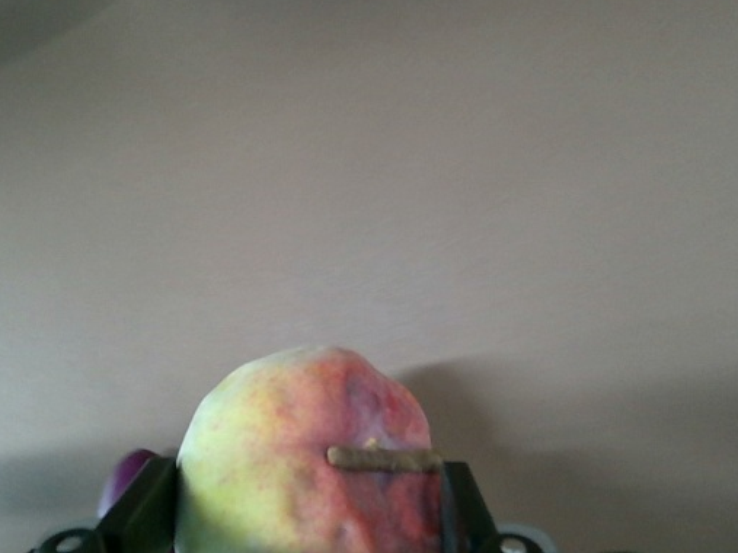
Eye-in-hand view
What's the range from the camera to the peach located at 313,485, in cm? 12.5
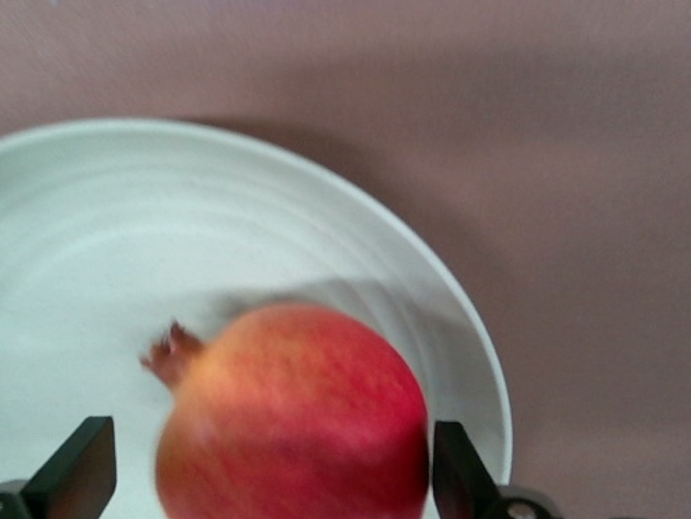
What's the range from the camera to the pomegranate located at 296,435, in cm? 13.0
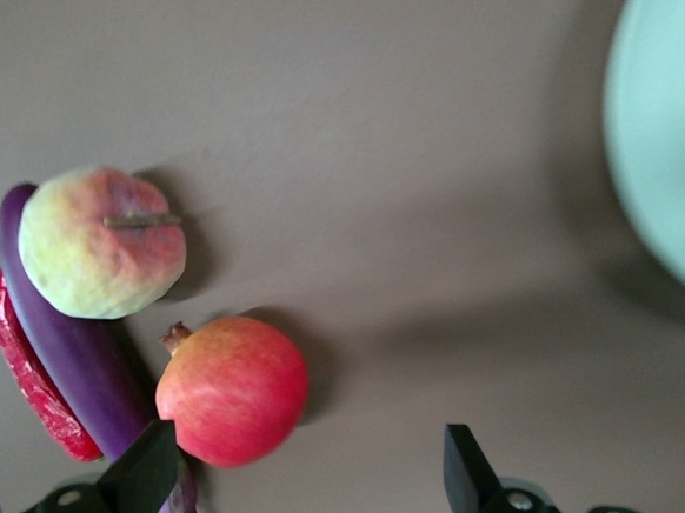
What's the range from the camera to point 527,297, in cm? 24.8
